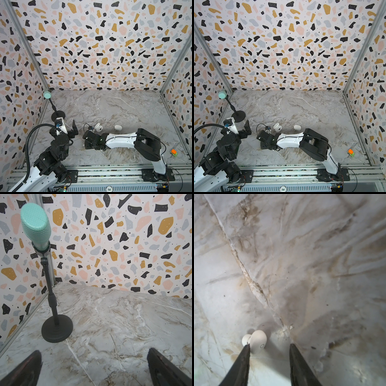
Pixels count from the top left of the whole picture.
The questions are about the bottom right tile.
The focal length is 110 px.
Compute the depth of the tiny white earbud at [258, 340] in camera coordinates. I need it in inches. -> 3.8in
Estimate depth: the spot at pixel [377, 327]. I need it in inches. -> 3.4in
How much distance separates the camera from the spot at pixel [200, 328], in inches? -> 5.0in
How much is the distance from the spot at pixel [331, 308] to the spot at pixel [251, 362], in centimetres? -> 9.6cm
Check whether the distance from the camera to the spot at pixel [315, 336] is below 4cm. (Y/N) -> N
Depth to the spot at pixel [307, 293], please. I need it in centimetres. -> 9.5cm
